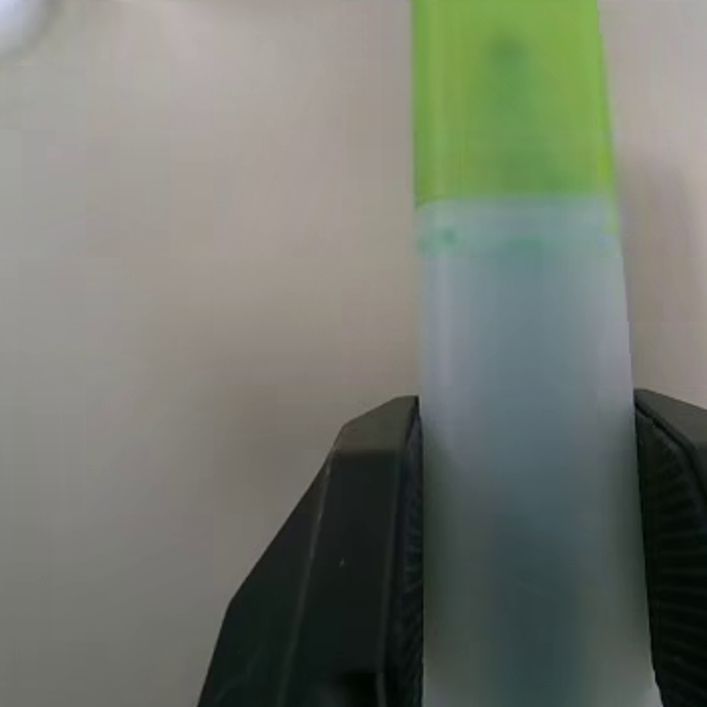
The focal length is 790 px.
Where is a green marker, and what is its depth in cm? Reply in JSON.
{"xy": [542, 704], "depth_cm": 7.8}
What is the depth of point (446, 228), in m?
0.088
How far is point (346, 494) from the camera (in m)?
0.069
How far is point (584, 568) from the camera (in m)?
0.080
